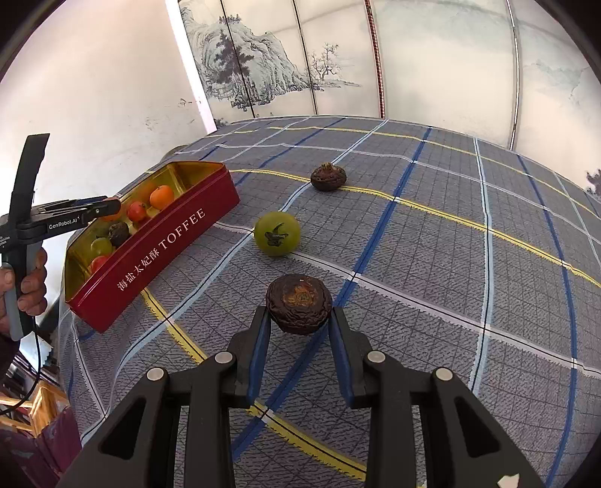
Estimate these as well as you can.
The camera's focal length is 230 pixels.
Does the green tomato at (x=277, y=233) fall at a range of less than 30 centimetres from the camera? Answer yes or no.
yes

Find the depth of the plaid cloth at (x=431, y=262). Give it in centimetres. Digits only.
15.9

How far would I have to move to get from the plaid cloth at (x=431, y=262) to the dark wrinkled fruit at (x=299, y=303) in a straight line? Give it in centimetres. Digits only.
11.4

